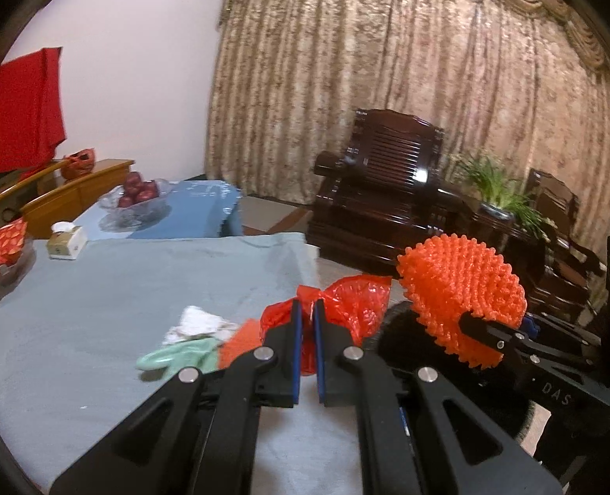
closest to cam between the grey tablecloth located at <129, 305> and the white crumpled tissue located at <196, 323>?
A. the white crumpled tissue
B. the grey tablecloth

A. the white crumpled tissue

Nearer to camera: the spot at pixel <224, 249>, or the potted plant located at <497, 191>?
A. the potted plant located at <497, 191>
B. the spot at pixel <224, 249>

B. the spot at pixel <224, 249>

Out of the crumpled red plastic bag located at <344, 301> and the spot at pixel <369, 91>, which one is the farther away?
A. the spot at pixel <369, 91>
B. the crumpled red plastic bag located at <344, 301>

A. the spot at pixel <369, 91>

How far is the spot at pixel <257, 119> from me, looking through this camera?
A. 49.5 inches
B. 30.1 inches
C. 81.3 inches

C. 81.3 inches

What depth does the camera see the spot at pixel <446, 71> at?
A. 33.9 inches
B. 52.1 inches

B. 52.1 inches

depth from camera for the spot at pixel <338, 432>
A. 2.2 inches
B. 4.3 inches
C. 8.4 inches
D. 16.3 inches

C. 8.4 inches

